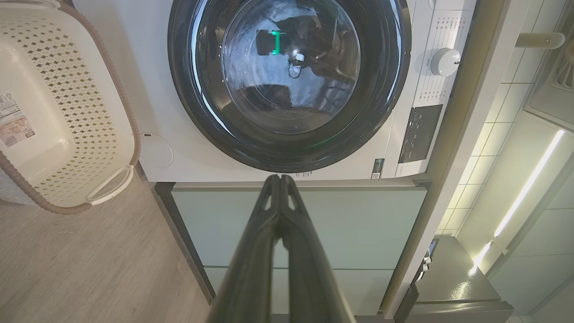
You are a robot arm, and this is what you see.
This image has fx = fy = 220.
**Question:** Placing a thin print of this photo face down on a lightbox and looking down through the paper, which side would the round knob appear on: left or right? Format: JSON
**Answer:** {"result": "left"}

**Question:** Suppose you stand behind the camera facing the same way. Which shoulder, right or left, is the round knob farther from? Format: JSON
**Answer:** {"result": "left"}

